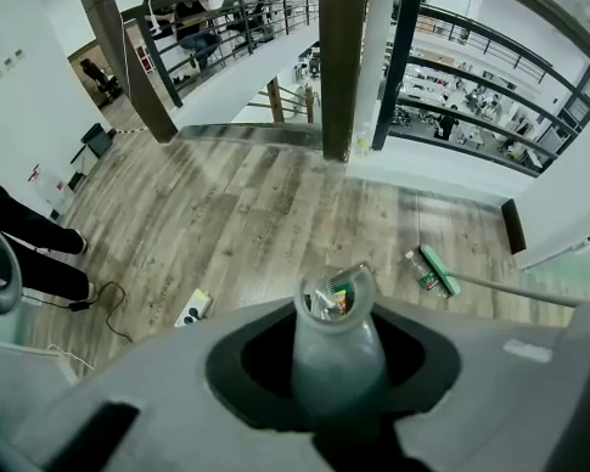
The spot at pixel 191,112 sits 136.8 cm from the camera.
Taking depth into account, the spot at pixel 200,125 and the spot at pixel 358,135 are 132.3 cm apart.
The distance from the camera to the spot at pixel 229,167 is 105.7 cm.
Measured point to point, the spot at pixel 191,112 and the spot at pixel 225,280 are 155.2 cm apart.
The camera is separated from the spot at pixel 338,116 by 69.2 cm.
